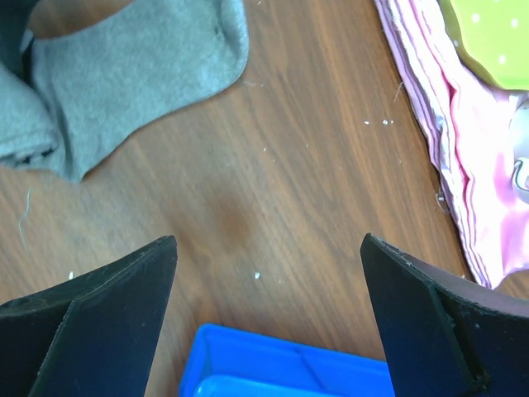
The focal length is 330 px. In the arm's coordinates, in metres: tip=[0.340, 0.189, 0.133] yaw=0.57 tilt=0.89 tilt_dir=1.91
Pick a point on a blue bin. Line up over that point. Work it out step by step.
Blue bin: pixel (232, 363)
Going straight down, the gripper lands at: (229, 223)
Offset right in the picture: about -0.006 m
Offset up in the picture: about -0.089 m
Picture right, in the arm's axes = (cos(yaw), sin(yaw)) = (cos(0.57), sin(0.57)) = (0.842, 0.540)
Picture up, in the arm's axes = (-sin(yaw), cos(yaw)) = (-0.540, 0.842)
Move = offset right * picture right + offset up * picture up = -0.006 * (0.842, 0.540) + (-0.089) * (-0.540, 0.842) = (0.043, -0.078) m
New position = tip + move = (0.340, 0.189) + (0.043, -0.078) = (0.383, 0.111) m
Distance to move = sqrt(0.043^2 + (-0.078)^2) = 0.089 m
Already lined up (within 0.02 m)? 0.089 >= 0.02, so no
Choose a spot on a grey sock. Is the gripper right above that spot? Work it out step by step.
Grey sock: pixel (162, 55)
Going straight down, the gripper lands at: (229, 223)
Offset right in the picture: about -0.052 m
Offset up in the picture: about 0.128 m
Picture right, in the arm's axes = (cos(yaw), sin(yaw)) = (cos(0.57), sin(0.57)) = (0.842, 0.540)
Picture up, in the arm's axes = (-sin(yaw), cos(yaw)) = (-0.540, 0.842)
Move = offset right * picture right + offset up * picture up = -0.052 * (0.842, 0.540) + 0.128 * (-0.540, 0.842) = (-0.113, 0.080) m
New position = tip + move = (0.340, 0.189) + (-0.113, 0.080) = (0.227, 0.269) m
Distance to move = sqrt((-0.113)^2 + 0.080^2) = 0.138 m
Lined up (within 0.02 m)? 0.138 >= 0.02, so no
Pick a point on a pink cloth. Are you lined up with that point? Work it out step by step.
Pink cloth: pixel (464, 115)
Going straight down, the gripper lands at: (229, 223)
Offset right in the picture: about 0.200 m
Offset up in the picture: about 0.093 m
Picture right, in the arm's axes = (cos(yaw), sin(yaw)) = (cos(0.57), sin(0.57)) = (0.842, 0.540)
Picture up, in the arm's axes = (-sin(yaw), cos(yaw)) = (-0.540, 0.842)
Move = offset right * picture right + offset up * picture up = 0.200 * (0.842, 0.540) + 0.093 * (-0.540, 0.842) = (0.118, 0.186) m
New position = tip + move = (0.340, 0.189) + (0.118, 0.186) = (0.458, 0.375) m
Distance to move = sqrt(0.118^2 + 0.186^2) = 0.220 m
Lined up (within 0.02 m)? 0.220 >= 0.02, so no
